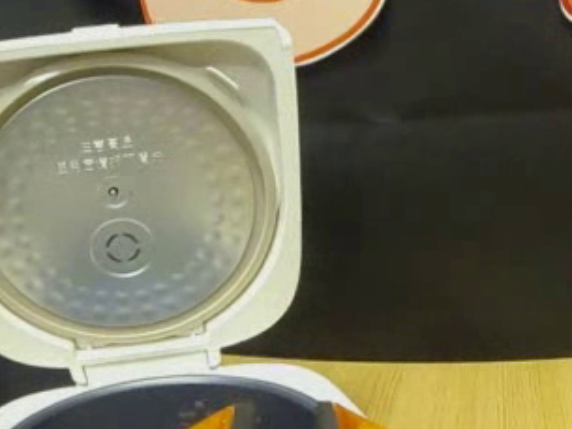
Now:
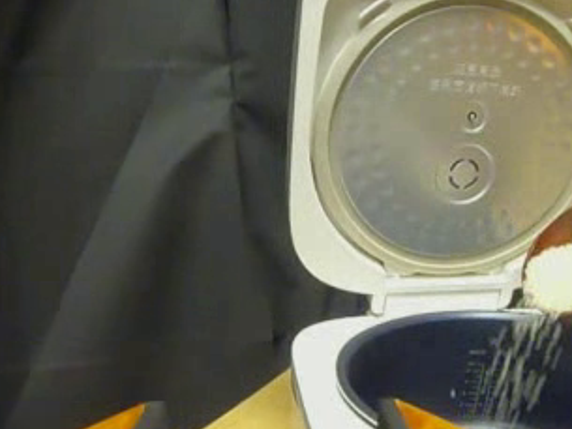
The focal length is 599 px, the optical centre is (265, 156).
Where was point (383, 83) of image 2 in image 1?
[8, 176]
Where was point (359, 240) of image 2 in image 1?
[38, 321]
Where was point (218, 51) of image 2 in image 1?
out of view
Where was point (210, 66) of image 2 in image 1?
out of view
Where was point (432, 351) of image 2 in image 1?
[136, 417]
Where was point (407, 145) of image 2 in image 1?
[53, 228]
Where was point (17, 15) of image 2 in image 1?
out of view
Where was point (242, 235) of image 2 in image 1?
hidden
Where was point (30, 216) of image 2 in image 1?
out of view
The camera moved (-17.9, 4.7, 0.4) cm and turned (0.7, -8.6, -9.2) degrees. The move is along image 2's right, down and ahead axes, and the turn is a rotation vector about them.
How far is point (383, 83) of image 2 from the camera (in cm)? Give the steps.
In image 1: (8, 176)
Lens distortion: too large to triangulate
Depth ≈ 36.4 cm
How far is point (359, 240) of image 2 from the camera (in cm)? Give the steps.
In image 1: (38, 321)
Lens distortion: too large to triangulate
Depth ≈ 39.0 cm
